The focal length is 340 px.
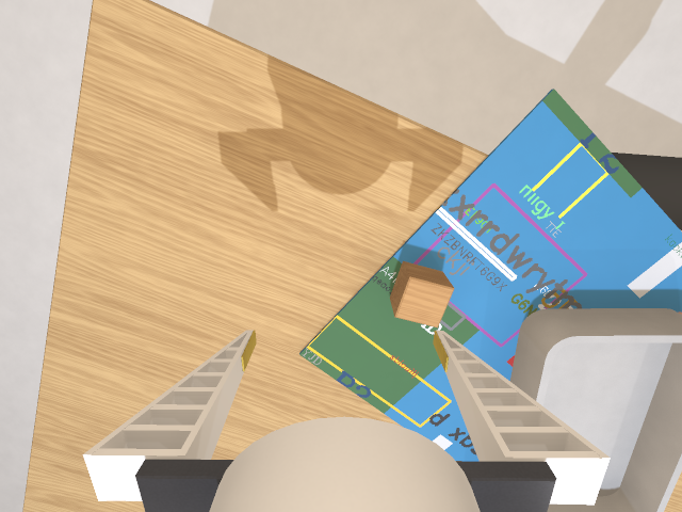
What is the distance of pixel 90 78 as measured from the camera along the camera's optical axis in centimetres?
22.8

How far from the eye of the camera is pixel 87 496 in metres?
0.364

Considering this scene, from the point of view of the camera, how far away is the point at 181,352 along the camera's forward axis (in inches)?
11.82

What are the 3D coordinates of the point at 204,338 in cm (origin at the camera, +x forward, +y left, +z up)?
(29.5, 11.8, -7.1)

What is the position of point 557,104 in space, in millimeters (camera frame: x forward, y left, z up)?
(226, -143, 100)

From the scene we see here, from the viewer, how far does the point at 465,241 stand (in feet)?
0.850

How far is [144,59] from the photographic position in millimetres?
223

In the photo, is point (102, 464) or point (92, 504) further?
point (92, 504)

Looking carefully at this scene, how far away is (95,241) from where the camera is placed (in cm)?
26.7

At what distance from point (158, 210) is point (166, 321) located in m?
0.096

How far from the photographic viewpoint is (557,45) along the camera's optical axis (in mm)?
799

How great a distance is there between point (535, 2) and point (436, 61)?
0.791 ft

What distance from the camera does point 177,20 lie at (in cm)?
21.6

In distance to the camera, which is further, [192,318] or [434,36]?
[434,36]

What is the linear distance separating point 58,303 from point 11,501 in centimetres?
177.7

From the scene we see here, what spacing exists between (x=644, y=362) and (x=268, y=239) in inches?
12.97

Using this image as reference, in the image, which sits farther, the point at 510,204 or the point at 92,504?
the point at 92,504
